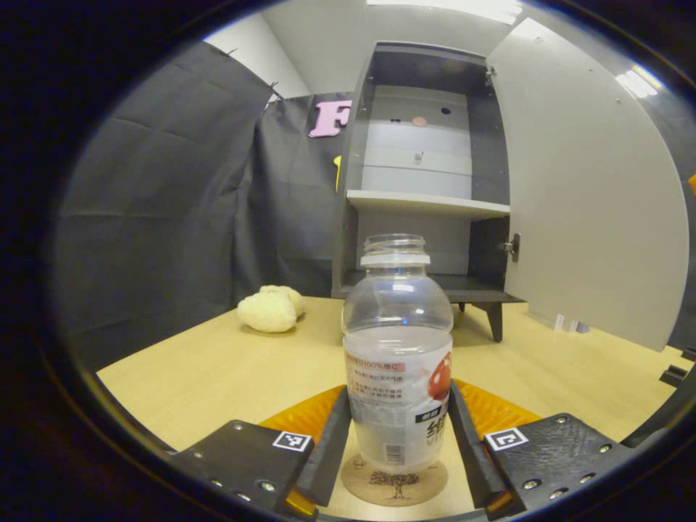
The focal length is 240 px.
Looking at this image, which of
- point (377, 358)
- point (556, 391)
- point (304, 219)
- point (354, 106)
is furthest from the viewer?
point (304, 219)

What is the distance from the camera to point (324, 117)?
3.795 ft

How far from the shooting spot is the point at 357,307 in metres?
0.11

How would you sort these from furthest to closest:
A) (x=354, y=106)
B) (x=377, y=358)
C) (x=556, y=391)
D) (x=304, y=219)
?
(x=304, y=219) > (x=354, y=106) > (x=556, y=391) > (x=377, y=358)

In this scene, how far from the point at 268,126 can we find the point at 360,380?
1.52 metres

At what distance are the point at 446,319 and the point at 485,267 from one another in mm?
529

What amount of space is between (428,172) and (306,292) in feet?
2.55

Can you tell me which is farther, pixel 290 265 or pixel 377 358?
pixel 290 265

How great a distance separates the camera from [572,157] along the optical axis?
0.19 m

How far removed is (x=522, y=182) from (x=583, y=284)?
27.3 cm

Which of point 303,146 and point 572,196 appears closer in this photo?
point 572,196

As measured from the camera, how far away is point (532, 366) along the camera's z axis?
29.4 cm

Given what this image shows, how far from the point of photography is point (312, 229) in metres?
1.06

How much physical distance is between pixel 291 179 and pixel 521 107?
1037 mm

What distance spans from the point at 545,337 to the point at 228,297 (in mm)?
1259

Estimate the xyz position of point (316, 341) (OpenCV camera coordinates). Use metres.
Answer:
(-0.077, 0.204, 0.490)

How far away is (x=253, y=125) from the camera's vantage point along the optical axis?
111.2 cm

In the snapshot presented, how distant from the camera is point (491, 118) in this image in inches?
17.60

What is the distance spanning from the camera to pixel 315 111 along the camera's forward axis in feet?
3.80

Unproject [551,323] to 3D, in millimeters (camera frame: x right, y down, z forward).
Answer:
(569, 211, 447)

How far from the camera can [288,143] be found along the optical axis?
1.12m

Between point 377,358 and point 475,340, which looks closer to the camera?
point 377,358

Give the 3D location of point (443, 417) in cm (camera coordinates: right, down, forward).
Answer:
(5.0, 10.7, 9.9)
